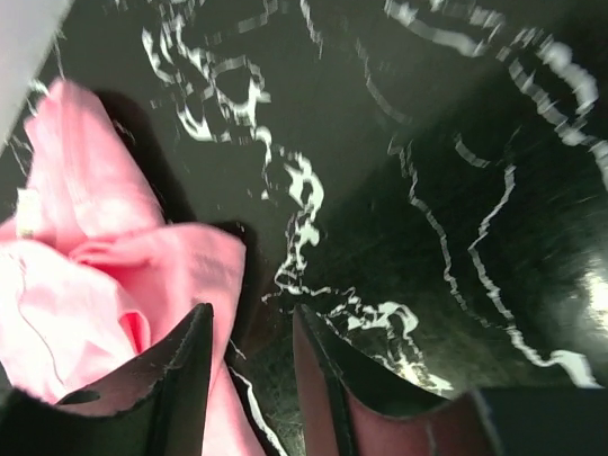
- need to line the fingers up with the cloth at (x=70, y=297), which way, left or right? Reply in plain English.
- Hmm, left.
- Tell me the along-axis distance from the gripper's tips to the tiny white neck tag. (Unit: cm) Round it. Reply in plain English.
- 16 cm from the fingertips.
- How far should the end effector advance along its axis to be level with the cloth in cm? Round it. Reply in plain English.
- 8 cm.
